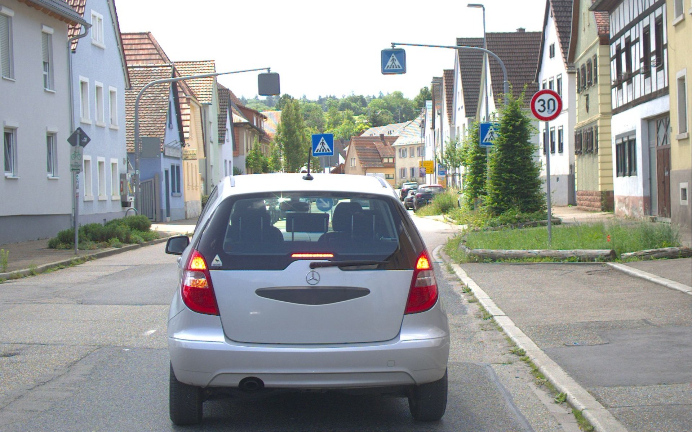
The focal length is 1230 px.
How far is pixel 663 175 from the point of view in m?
35.9

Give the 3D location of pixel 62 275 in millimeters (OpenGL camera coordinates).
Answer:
(-4913, -1114, -21611)

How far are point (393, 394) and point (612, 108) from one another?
39.2 m

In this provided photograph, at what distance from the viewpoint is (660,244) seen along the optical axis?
21069 millimetres

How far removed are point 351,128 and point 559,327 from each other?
2871cm

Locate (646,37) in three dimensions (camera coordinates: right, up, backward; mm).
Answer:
(9023, 5141, -36784)

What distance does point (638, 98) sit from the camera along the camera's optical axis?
1523 inches

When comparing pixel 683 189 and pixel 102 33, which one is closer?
pixel 683 189

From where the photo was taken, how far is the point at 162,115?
53112 millimetres

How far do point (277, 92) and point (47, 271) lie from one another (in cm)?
2517

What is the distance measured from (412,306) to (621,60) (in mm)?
39550

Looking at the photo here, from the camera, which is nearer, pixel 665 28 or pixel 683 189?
pixel 683 189

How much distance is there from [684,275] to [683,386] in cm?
879

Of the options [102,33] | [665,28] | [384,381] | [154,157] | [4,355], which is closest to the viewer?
[384,381]

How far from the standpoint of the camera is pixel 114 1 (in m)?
42.9

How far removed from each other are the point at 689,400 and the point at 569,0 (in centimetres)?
5284

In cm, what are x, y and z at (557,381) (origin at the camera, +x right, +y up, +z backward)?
(164, -129, -946)

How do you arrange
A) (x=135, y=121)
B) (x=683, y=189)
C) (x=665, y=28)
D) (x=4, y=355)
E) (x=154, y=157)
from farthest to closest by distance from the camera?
(x=154, y=157), (x=135, y=121), (x=665, y=28), (x=683, y=189), (x=4, y=355)

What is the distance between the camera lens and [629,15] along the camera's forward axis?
39842mm

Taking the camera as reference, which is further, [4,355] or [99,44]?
[99,44]

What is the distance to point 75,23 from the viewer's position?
122ft

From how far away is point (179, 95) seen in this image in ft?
177

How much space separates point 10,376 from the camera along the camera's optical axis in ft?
32.5
